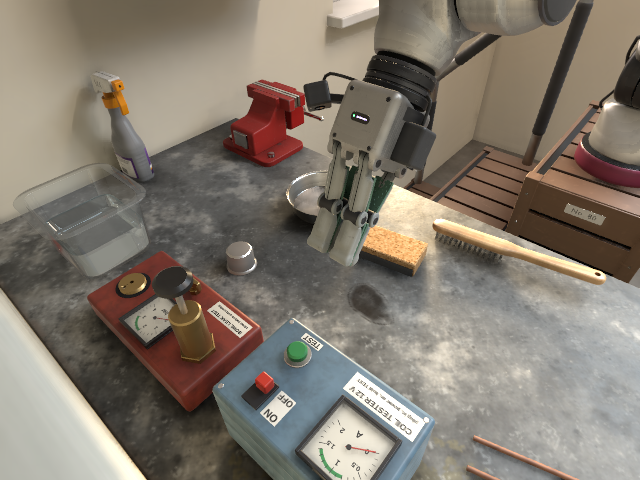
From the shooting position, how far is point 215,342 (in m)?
0.53

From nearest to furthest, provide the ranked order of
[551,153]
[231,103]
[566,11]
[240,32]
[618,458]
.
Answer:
1. [566,11]
2. [618,458]
3. [551,153]
4. [240,32]
5. [231,103]

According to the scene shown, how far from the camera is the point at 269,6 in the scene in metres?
1.06

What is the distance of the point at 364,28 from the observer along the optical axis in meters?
1.39

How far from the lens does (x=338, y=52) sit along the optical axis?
4.393 ft

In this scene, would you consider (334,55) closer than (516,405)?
No

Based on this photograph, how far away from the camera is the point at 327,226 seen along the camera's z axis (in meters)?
0.40

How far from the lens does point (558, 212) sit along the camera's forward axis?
86.5 centimetres

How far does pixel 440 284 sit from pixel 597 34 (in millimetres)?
2103

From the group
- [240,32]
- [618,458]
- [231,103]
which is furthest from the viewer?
[231,103]

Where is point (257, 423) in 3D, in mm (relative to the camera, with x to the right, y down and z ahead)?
(-59, 172, 385)

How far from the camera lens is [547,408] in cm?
50.4

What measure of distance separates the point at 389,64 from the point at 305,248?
425 mm

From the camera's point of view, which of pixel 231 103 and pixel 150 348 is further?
pixel 231 103

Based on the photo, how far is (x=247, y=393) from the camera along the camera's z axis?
40.4 cm

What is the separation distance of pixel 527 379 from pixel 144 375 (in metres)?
0.51

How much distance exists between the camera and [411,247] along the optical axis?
0.68 m

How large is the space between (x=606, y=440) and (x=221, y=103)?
3.370ft

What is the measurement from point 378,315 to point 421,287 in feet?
0.30

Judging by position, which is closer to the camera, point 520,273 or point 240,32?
point 520,273

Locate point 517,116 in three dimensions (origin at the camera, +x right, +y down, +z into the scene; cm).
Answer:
(119.4, -74.7, 247.6)

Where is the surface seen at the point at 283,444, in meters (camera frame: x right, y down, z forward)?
(-0.033, 0.185, 0.370)

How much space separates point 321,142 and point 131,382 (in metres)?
1.11
